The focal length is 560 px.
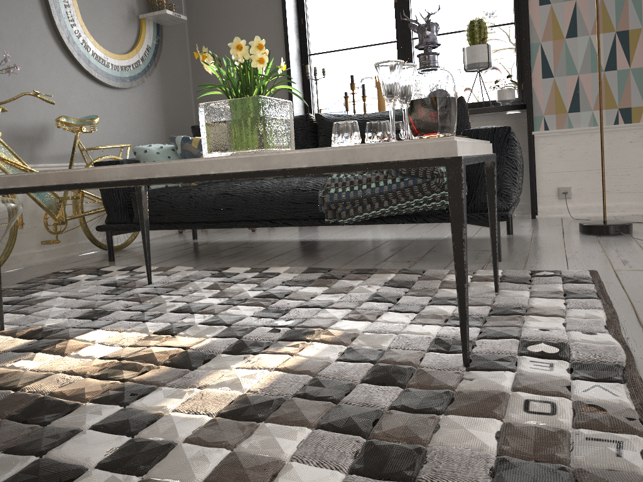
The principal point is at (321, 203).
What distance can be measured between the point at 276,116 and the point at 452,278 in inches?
35.1

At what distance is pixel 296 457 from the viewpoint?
85cm

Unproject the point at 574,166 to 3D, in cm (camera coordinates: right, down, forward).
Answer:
(171, -25, 374)

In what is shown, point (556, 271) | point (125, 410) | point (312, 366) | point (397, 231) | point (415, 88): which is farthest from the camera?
point (397, 231)

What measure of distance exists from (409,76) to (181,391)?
1.01 metres

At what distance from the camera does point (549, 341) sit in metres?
1.27

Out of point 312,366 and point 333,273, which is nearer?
point 312,366

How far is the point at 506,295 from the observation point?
1.75 meters

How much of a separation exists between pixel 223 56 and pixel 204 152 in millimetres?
3230

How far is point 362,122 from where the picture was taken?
3.13 m

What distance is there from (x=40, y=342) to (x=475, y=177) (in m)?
1.75

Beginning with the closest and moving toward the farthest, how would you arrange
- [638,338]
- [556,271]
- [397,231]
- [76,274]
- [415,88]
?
[638,338] → [415,88] → [556,271] → [76,274] → [397,231]

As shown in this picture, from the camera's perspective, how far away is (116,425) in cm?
101

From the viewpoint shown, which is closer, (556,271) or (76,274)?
(556,271)

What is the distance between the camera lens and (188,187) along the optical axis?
3.06m

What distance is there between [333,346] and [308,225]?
1.40 metres

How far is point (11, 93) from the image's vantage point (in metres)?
3.23

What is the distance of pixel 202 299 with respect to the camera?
2.01 m

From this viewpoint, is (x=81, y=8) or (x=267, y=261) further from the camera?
(x=81, y=8)

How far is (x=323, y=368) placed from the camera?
1235mm

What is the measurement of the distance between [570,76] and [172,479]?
3.66 metres

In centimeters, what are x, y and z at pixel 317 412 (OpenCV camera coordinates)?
(-1, 38, 100)

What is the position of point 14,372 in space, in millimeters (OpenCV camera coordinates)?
(-741, 409, 1340)
